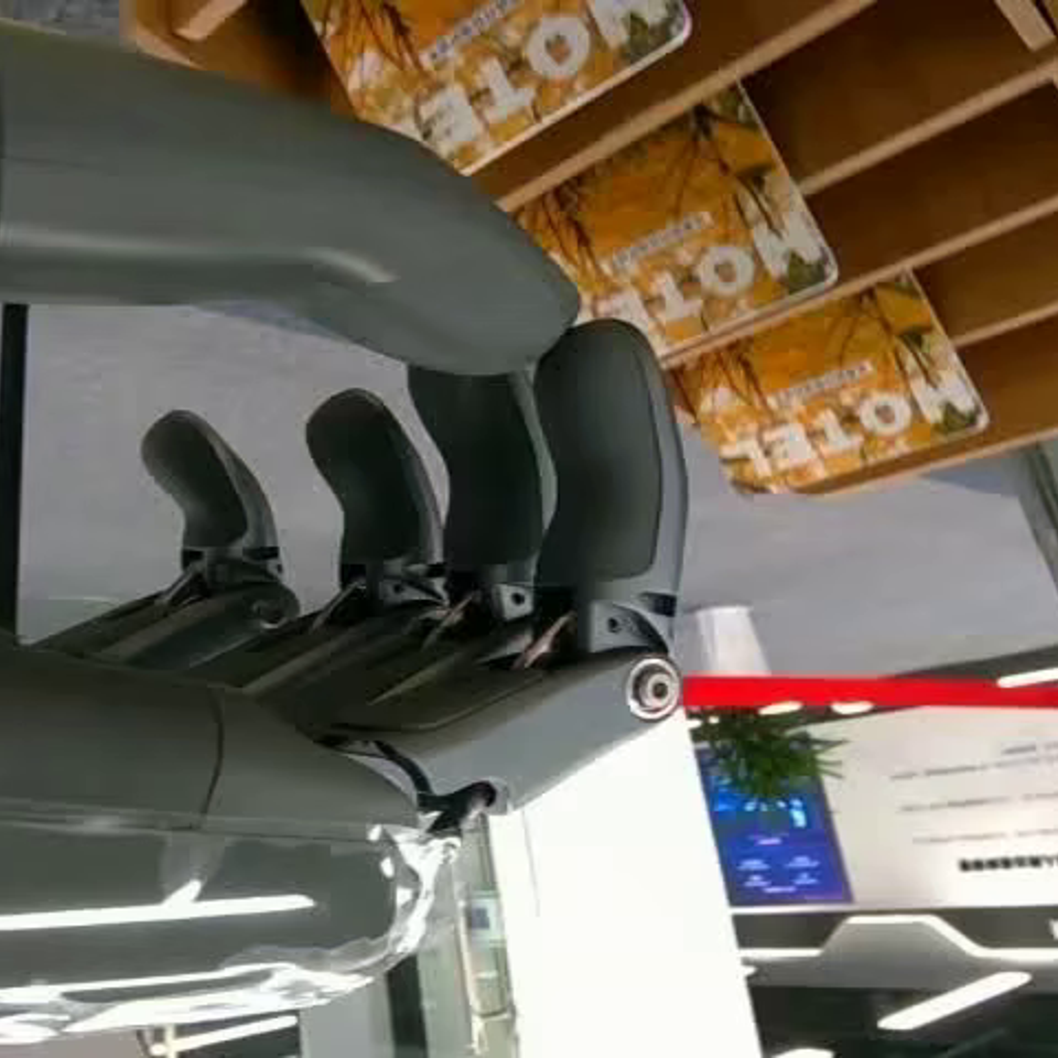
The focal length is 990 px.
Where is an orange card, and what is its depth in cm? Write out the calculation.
Location: (825, 389)
Opposite edges: (710, 442), (952, 348)
Size in the image = √((952 - 710)² + (442 - 348)²) = 260 px
Real size ≈ 5.8 cm
Distance = focal length · real size / size in the image = 990 · 5.8 / 260 = 22.1 cm
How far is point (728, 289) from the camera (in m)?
0.191
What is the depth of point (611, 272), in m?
0.202
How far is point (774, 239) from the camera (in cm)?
18.5
